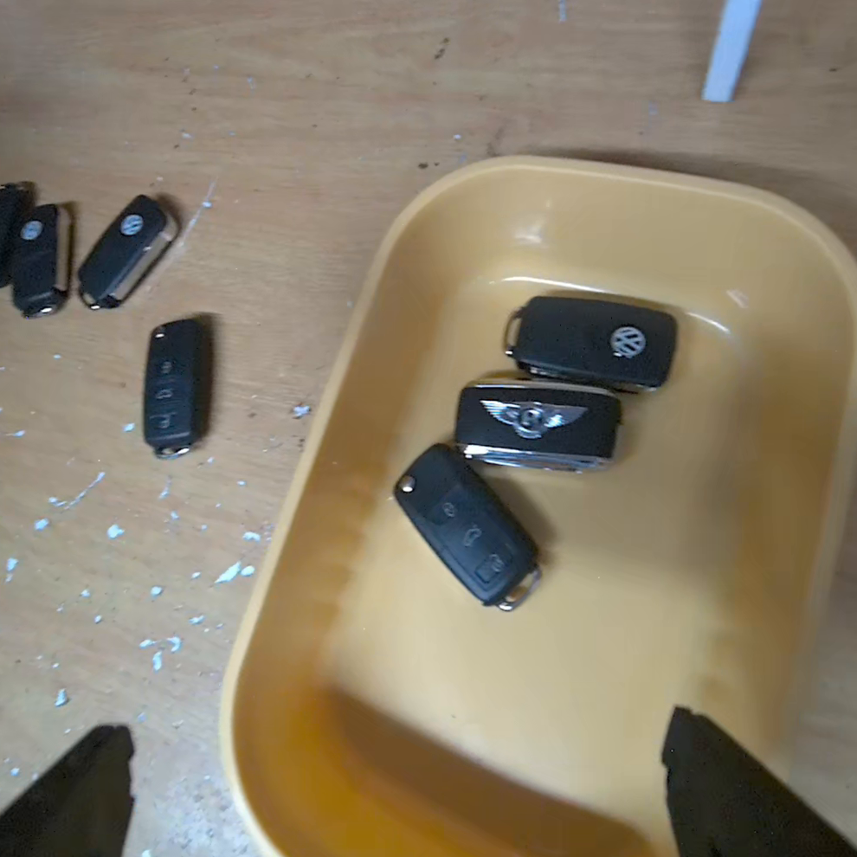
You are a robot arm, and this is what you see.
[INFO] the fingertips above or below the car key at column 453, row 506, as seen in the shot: below
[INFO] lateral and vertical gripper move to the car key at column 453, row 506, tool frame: right: 2.7 centimetres; down: 5.0 centimetres
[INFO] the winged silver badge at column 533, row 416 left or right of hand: right
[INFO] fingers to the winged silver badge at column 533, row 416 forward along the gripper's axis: 15.3 centimetres
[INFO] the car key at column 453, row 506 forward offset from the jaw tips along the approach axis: 13.9 centimetres
